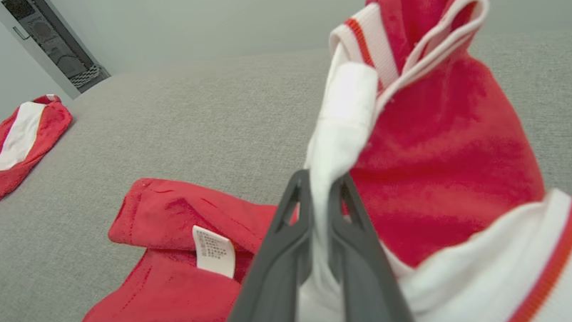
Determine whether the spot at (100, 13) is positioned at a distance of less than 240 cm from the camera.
yes
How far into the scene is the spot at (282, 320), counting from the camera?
Roughly 6.4 cm.
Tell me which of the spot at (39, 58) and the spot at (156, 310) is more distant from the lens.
The spot at (39, 58) sits farther back.
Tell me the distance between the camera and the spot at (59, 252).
Looks like 34.1 cm.
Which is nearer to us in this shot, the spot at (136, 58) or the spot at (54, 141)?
Should be the spot at (54, 141).
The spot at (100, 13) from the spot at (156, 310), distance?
They're about 103.7 cm apart.
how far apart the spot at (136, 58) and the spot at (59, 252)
About 89.5 cm apart.
